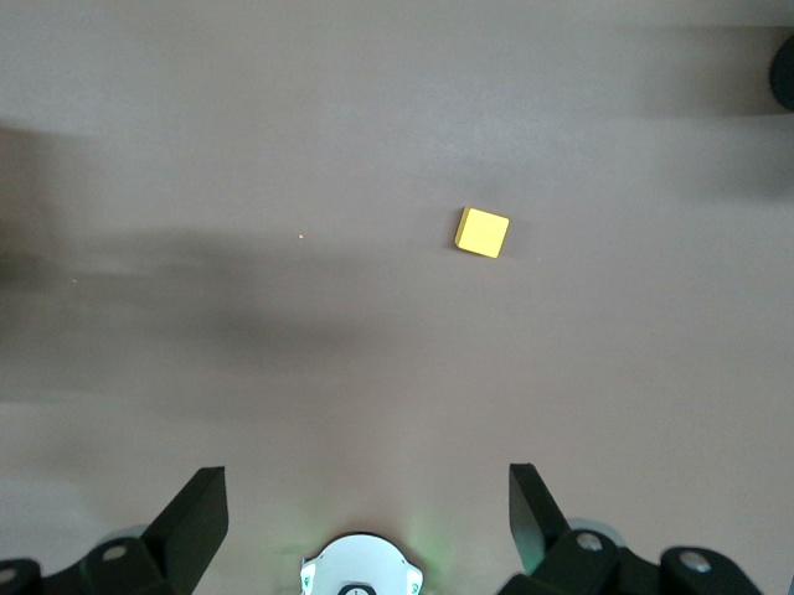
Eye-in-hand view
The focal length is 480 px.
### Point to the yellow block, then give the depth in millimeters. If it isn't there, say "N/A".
(481, 233), 577 millimetres

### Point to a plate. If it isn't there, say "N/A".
N/A

